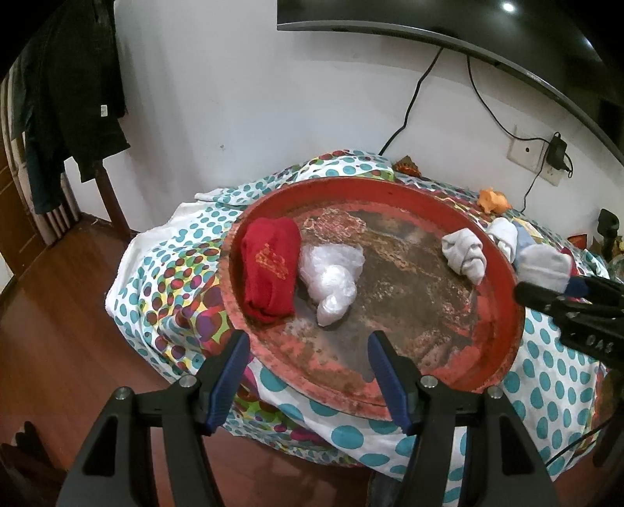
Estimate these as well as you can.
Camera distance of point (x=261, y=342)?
About 15 centimeters.
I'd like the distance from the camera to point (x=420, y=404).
About 7 centimeters.
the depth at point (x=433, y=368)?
About 17 centimeters.
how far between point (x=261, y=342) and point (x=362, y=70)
About 52 centimeters.
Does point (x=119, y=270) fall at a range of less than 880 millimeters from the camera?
Yes.
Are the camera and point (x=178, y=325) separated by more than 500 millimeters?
No.
